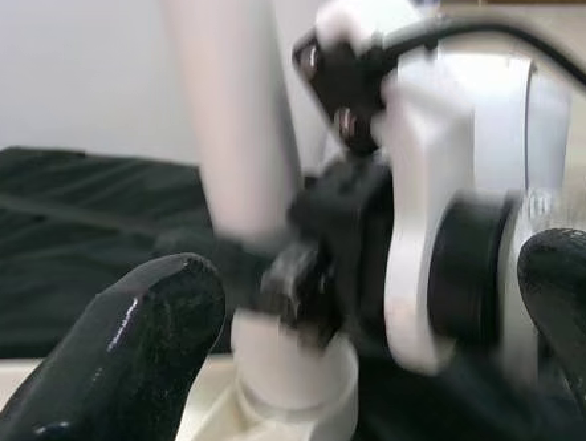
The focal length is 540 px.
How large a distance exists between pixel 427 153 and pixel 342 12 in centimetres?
4.9

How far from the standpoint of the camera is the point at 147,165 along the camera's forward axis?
1.668 feet

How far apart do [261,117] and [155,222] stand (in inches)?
9.24

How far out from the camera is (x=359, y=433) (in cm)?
25.6

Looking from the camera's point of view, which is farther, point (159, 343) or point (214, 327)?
point (214, 327)

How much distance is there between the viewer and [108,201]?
45.8 cm

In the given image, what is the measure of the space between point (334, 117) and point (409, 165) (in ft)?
0.102

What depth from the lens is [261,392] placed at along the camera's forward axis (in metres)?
0.241

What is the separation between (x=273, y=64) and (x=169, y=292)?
138 mm

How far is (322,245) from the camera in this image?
0.578 ft

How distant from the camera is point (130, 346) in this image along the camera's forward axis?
6.9 cm

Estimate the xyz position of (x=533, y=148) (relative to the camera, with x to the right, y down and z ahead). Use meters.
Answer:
(0.469, -0.141, 1.024)

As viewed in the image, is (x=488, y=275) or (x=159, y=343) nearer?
(x=159, y=343)

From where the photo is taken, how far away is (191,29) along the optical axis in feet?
0.656

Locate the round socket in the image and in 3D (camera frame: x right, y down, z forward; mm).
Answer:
(337, 411), at (19, 82, 239)

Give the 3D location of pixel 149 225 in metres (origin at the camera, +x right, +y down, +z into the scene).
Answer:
(-0.109, 0.003, 0.416)

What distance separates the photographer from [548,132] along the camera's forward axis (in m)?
1.023

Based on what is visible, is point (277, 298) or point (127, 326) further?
point (277, 298)
